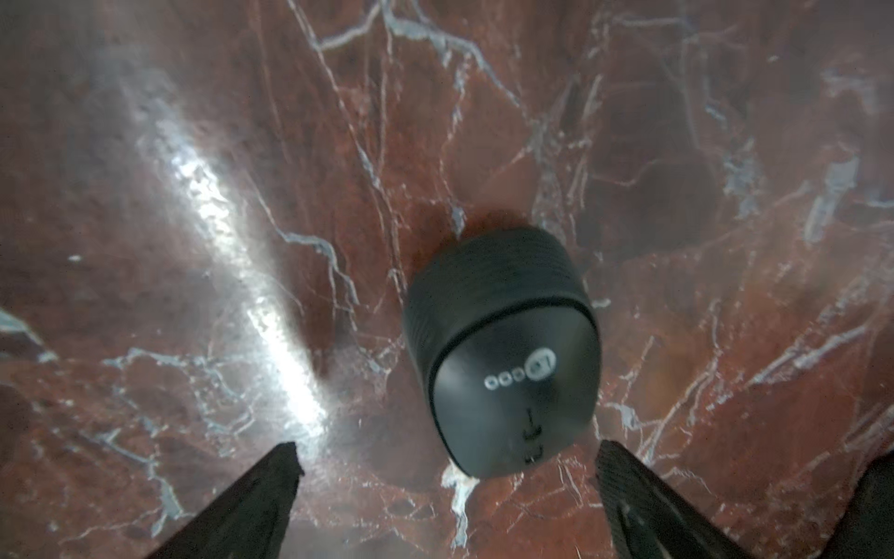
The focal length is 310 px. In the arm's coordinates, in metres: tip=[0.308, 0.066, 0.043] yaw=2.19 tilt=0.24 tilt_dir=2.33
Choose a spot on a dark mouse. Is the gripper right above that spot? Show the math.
Dark mouse: pixel (501, 332)
Spot straight below the gripper: (445, 449)
Gap right in the picture ≈ 0.015 m
Gap up in the picture ≈ 0.040 m
Picture right, in the arm's axes = (cos(yaw), sin(yaw)) = (cos(2.19), sin(2.19)) = (-0.580, 0.814)
Picture up, in the arm's axes = (-sin(yaw), cos(yaw)) = (-0.814, -0.580)
Move = gap right × picture right + gap up × picture up = 0.015 × (-0.580, 0.814) + 0.040 × (-0.814, -0.580) = (-0.041, -0.011) m
Target = tip + move = (0.308, 0.066) + (-0.041, -0.011) = (0.267, 0.055) m
Length of the move = √((-0.041)² + (-0.011)²) = 0.042 m
Lined up (within 0.02 m)? 0.042 ≥ 0.02, so no
